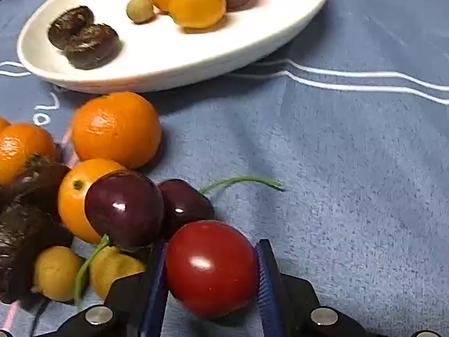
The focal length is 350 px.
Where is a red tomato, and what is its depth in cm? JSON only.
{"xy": [211, 267], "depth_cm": 10.3}
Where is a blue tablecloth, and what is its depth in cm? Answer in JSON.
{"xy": [410, 200], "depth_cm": 14.2}
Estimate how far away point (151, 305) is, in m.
0.085
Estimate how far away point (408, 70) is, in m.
0.196
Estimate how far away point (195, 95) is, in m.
0.207
